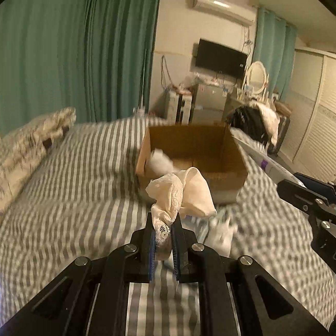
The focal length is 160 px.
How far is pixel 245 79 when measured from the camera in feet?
5.984

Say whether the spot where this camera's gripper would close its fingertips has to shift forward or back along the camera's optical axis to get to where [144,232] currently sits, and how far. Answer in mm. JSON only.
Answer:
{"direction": "back", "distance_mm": 43}

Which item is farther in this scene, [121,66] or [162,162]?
[121,66]

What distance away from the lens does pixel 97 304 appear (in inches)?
1.37

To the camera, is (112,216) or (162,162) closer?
(112,216)

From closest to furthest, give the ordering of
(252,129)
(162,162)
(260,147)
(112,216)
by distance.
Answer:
(112,216) < (162,162) < (260,147) < (252,129)

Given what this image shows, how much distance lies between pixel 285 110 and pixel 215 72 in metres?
1.227

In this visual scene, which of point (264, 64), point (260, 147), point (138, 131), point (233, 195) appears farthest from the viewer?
point (264, 64)

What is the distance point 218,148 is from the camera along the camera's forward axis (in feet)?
1.476

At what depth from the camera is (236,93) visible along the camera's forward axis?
1865mm

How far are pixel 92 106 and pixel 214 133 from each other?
2.116 meters

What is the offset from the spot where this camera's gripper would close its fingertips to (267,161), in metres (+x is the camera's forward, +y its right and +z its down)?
(0.013, 0.109, -0.050)

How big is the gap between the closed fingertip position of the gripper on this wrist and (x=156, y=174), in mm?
220

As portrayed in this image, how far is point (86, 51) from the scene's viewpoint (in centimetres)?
146.4

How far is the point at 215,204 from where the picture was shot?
0.332 metres

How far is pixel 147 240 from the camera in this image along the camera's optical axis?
3.08 inches

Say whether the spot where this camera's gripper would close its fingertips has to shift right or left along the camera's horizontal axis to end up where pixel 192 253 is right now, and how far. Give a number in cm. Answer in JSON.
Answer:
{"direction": "right", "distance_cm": 1.7}

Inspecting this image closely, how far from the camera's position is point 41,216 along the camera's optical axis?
266 mm

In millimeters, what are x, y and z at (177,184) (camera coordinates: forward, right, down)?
(113, 6, 12)

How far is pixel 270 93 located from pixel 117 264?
2806mm

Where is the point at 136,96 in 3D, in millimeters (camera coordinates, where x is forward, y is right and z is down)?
(2058, -433, -1010)

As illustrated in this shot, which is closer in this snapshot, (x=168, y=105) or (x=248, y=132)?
(x=248, y=132)

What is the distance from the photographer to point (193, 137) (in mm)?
429

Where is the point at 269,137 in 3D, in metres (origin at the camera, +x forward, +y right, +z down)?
(1.099, 0.834, -0.264)

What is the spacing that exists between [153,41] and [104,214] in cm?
219.4

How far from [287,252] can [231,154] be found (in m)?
0.261

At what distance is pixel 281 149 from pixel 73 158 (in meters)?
2.864
